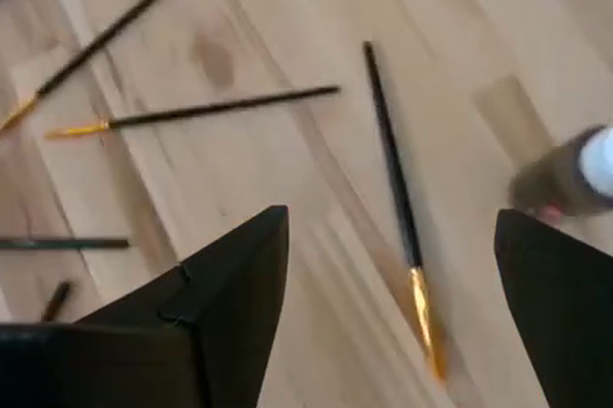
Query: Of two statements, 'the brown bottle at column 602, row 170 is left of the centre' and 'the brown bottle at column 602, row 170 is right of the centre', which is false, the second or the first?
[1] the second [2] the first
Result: [2] the first
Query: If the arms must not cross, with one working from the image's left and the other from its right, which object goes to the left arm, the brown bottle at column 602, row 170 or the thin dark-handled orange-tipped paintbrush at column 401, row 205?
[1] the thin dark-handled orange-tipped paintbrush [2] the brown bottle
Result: [1] the thin dark-handled orange-tipped paintbrush
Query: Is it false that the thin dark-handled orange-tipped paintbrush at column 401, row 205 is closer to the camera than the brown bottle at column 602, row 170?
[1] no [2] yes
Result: [2] yes
